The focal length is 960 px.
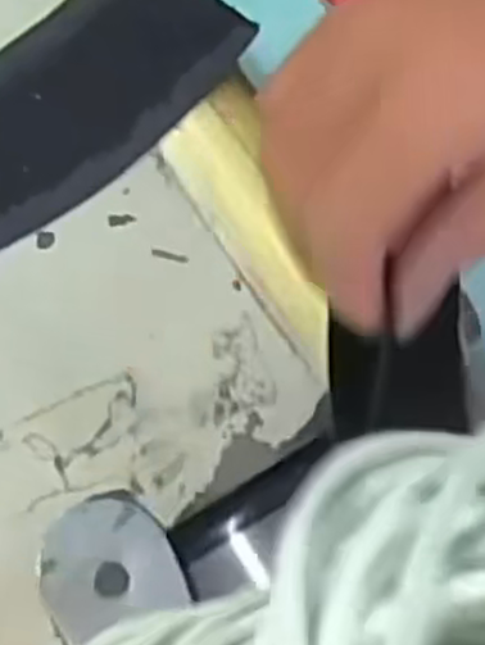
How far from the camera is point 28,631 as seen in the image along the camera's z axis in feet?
0.818

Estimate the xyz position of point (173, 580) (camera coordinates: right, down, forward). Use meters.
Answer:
(-0.018, 0.067, 0.257)

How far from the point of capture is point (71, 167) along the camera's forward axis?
0.924ft

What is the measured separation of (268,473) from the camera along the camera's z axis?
0.267 meters

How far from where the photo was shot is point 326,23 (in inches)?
9.12

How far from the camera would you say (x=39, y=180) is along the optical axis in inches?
10.98

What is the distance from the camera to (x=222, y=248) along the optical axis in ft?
0.922

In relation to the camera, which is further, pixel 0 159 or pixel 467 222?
pixel 0 159

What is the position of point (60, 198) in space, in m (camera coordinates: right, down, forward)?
(-0.054, -0.037, 0.280)

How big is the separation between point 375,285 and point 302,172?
1.24 inches

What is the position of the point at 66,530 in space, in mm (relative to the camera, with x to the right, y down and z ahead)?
(-47, 55, 258)

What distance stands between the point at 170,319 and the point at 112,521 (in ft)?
0.188

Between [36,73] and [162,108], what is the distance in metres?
0.040

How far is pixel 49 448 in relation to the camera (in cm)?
26.3

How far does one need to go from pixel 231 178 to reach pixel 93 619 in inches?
5.09

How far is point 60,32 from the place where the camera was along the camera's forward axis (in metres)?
0.287

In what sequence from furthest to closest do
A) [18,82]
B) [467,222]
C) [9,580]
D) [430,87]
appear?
[18,82], [9,580], [467,222], [430,87]

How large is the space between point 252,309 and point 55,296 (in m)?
0.057

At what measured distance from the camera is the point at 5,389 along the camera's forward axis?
0.265m

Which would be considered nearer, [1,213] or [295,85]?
[295,85]

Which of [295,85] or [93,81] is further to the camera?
[93,81]

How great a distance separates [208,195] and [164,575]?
10.8 cm

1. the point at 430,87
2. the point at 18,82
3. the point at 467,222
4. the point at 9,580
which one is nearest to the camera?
the point at 430,87
